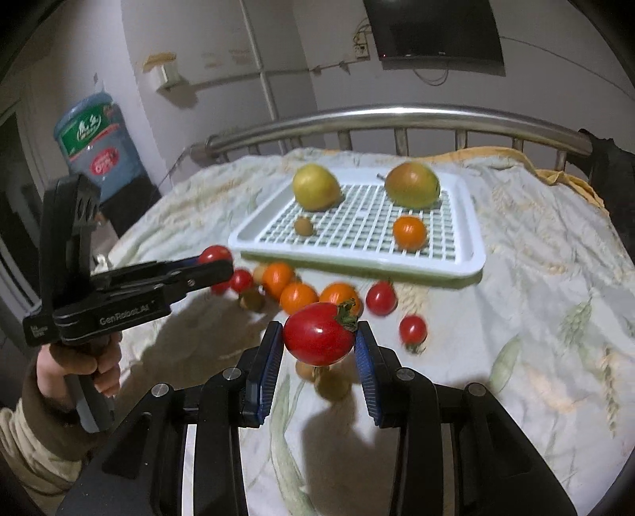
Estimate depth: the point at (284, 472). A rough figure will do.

~13 cm

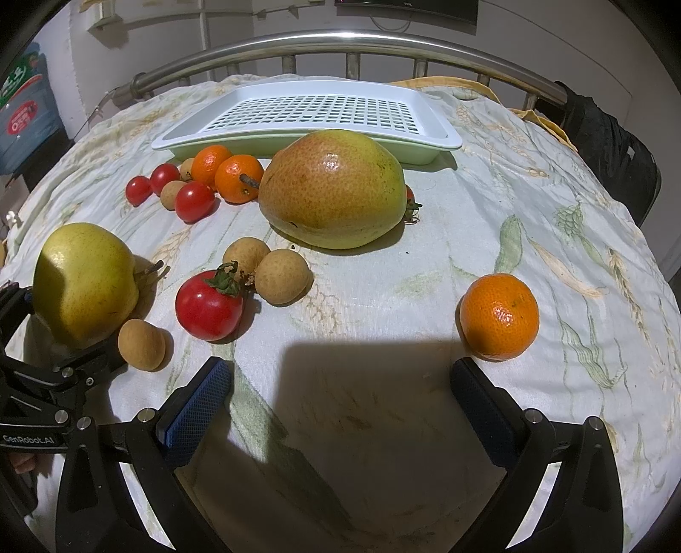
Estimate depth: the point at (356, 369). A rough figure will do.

~11 cm

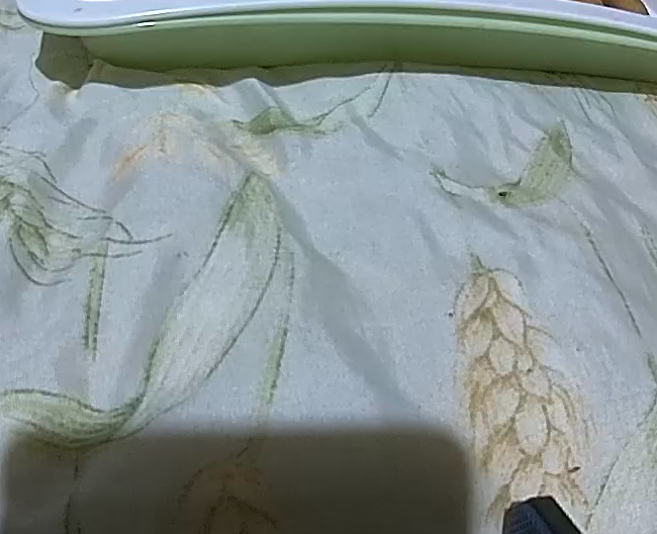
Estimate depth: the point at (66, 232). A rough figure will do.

~14 cm

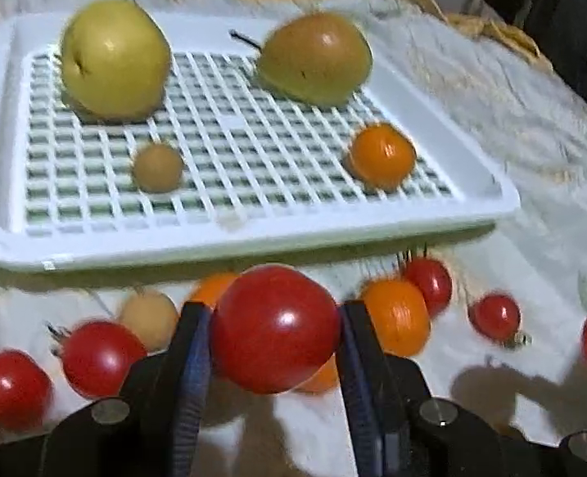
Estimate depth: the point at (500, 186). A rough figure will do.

~31 cm

